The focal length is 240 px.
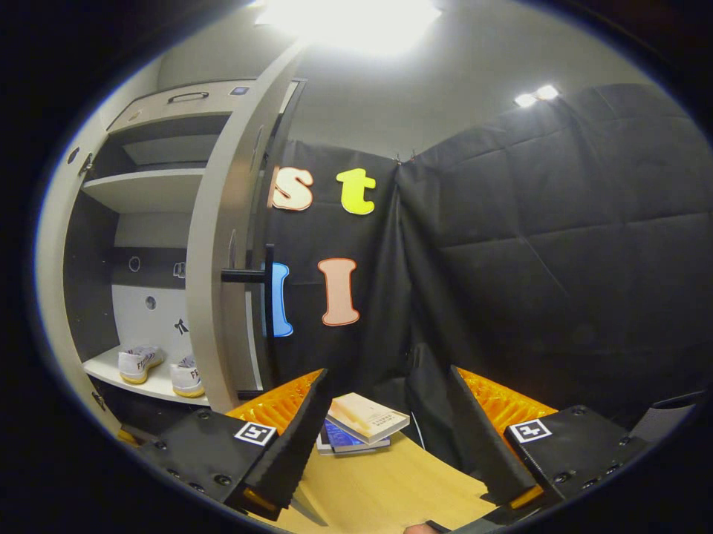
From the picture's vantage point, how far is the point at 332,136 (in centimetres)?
110.4

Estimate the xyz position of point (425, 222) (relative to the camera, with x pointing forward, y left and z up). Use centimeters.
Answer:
(97.7, -29.6, 21.9)

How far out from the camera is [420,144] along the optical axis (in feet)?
3.96

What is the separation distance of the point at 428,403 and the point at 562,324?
76.2cm

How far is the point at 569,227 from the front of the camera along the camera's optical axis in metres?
0.41

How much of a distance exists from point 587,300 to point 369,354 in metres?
0.93

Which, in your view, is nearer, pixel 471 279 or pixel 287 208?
pixel 471 279

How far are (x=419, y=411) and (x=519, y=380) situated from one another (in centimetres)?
63.1

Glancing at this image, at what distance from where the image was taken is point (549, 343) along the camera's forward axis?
1.418 feet

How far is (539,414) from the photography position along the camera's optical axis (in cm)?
6.1

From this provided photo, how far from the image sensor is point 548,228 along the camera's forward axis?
18.30 inches

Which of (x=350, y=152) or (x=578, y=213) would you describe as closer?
(x=578, y=213)

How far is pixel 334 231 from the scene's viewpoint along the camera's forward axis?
1078mm

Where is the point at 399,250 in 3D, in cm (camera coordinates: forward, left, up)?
(114.4, -20.7, 9.3)

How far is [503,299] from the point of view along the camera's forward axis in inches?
23.18

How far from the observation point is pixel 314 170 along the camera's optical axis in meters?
1.07

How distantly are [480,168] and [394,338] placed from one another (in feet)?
2.98

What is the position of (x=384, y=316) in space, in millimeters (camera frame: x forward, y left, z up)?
(1086, -128, -263)

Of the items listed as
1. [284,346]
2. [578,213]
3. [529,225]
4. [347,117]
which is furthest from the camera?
[347,117]

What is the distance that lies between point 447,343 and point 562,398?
516mm

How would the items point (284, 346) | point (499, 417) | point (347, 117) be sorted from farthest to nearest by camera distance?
point (347, 117) → point (284, 346) → point (499, 417)

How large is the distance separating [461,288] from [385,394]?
0.71m
